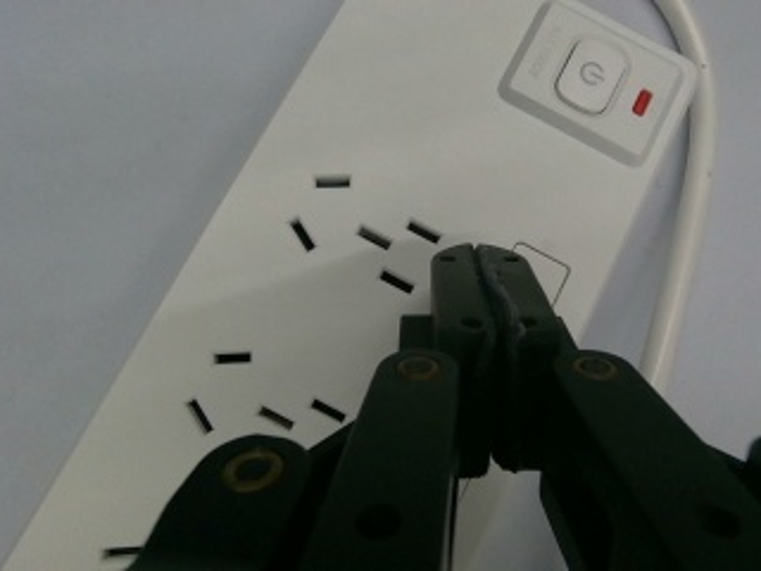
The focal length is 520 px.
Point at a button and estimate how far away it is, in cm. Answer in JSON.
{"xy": [595, 65], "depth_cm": 12.1}
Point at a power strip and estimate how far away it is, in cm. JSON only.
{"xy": [476, 122], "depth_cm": 11.9}
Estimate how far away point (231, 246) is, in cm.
11.2
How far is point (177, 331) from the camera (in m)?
0.109
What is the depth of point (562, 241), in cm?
11.8
